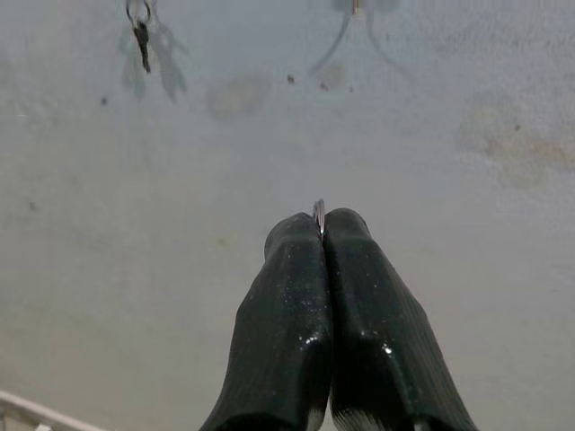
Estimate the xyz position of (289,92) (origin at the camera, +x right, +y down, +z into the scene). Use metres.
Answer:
(0.005, -0.124, 0.374)

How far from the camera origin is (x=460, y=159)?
342mm

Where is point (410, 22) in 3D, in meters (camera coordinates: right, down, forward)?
(0.110, -0.166, 0.315)

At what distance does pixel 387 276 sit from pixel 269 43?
1.136 feet

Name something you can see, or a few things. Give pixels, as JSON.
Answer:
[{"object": "key", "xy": [317, 212]}]

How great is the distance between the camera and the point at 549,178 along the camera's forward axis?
324 mm

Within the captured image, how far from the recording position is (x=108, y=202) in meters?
0.51

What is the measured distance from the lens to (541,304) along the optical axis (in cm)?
36.8

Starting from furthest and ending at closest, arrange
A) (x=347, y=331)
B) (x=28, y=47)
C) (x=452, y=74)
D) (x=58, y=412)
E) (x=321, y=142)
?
(x=58, y=412)
(x=28, y=47)
(x=321, y=142)
(x=452, y=74)
(x=347, y=331)

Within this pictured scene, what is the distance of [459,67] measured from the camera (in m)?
0.32

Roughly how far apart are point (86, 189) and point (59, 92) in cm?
13.3

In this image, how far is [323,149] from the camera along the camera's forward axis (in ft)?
1.26

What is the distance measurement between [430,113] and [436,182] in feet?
0.22

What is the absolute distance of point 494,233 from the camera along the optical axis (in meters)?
0.36

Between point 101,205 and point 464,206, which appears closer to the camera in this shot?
point 464,206

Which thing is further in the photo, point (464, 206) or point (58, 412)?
point (58, 412)

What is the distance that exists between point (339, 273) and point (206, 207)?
40.8cm

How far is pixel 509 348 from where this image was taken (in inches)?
15.65
